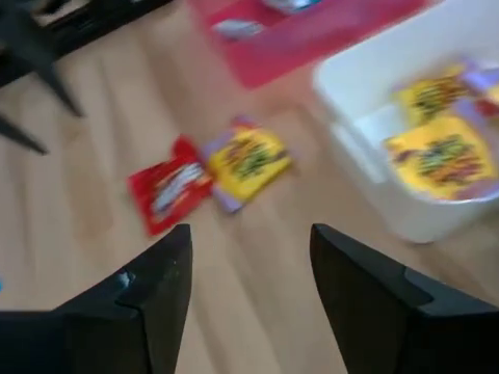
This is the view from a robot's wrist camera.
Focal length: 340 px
<question>To line the red packet at pixel (171, 186) up vertically with the yellow packet at pixel (246, 155) in the picture, must the red packet at pixel (171, 186) slide to the left? Return JSON.</question>
<answer>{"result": "no"}</answer>
<question>If I nudge the red packet at pixel (171, 186) closer to the yellow packet at pixel (246, 155), which way does it travel in the photo, right or left? Return JSON.</question>
<answer>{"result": "right"}</answer>
